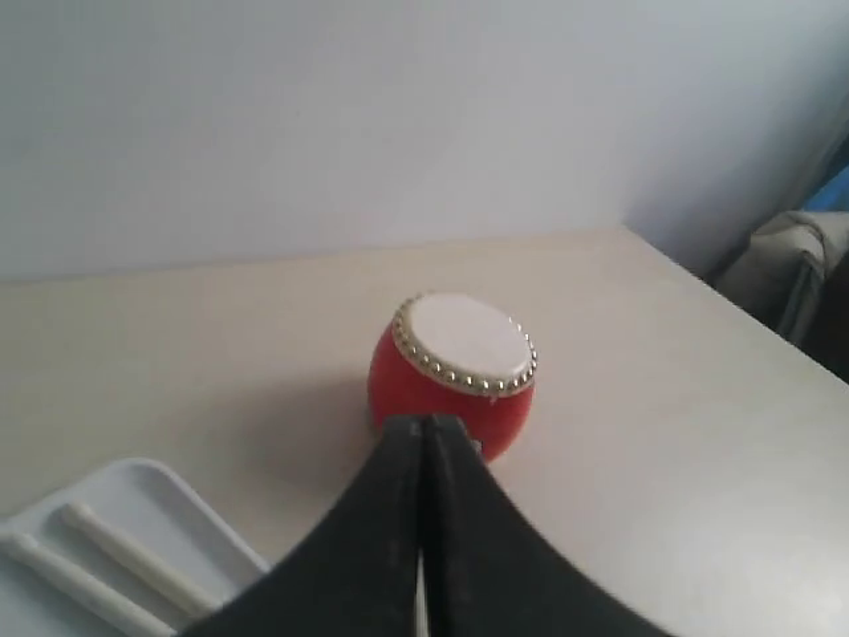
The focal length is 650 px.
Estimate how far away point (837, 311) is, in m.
1.073
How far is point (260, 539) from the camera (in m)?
0.447
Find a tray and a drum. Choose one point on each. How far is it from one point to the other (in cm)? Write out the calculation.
Tray: at (147, 498), depth ≈ 45.0 cm
Drum: at (454, 368), depth ≈ 48.7 cm
Difference across the image ≈ 22.7 cm
Depth difference = 48.7 - 45.0 = 3.7 cm
Straight-line distance = √(difference across the image² + depth difference²) = √(22.7² + 3.7²) = 23.0 cm
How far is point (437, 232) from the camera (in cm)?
83.7
